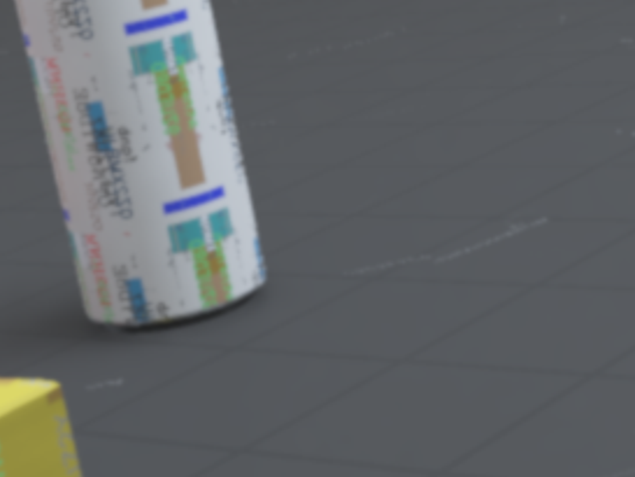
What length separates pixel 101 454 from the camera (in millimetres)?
508

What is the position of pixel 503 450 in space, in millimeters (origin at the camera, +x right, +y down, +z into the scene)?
(41, 46, 455)

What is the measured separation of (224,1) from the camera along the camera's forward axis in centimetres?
133.3

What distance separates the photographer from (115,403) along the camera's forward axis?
0.546 meters

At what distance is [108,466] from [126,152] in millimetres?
118

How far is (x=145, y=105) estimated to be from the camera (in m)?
0.585

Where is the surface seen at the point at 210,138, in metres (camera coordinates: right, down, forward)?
(-0.030, -0.029, 0.596)

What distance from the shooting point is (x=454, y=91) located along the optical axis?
2.881ft

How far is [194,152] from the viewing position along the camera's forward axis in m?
0.592

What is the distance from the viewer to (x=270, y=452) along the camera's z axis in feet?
1.590

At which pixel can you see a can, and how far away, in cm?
(131, 87), 58.3 cm

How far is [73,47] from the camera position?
582mm
